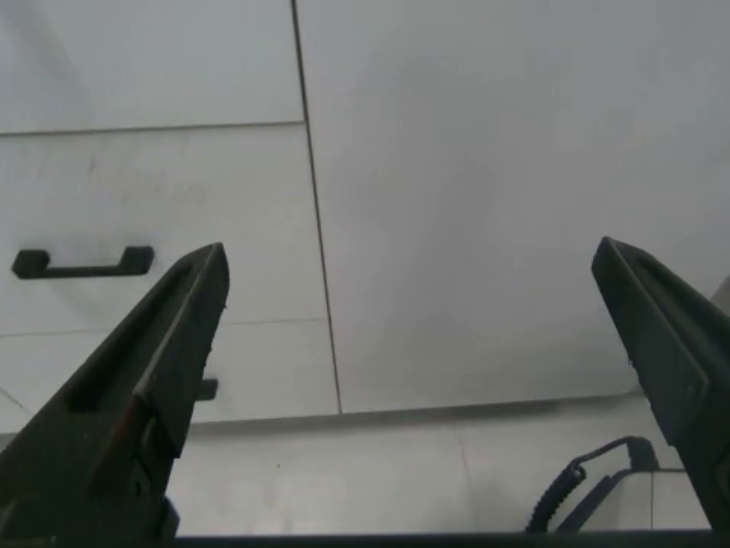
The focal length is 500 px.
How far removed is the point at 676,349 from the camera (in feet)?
0.294

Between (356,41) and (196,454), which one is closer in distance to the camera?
(356,41)

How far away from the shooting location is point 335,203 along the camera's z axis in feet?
1.182

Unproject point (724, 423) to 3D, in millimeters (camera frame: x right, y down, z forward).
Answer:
(58, 24, 78)

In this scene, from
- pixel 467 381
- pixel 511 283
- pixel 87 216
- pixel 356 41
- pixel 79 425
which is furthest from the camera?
pixel 467 381

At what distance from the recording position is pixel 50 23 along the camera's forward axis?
25.5 cm

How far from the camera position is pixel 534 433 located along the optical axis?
721 millimetres

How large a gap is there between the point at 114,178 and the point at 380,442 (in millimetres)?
523

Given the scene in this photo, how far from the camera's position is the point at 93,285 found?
41.5 cm

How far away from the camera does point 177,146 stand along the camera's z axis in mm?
317

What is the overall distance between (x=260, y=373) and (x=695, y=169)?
1.453 feet

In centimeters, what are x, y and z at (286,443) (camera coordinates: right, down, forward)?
(-11.3, 24.4, 71.1)

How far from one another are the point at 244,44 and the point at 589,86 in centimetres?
20.4

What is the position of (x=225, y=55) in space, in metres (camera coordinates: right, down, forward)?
(-0.076, -0.119, 0.273)

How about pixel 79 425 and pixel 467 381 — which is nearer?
pixel 79 425

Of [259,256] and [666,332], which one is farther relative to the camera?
[259,256]

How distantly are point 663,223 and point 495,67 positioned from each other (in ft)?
0.712

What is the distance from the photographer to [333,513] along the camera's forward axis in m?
0.654

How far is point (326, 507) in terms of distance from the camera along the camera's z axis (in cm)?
65.8

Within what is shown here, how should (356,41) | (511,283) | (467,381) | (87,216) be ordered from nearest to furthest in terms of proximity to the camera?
(356,41)
(87,216)
(511,283)
(467,381)

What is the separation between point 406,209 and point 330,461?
458mm

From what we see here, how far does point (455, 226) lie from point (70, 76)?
26.7cm

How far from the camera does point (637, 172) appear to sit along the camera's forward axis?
35.6cm
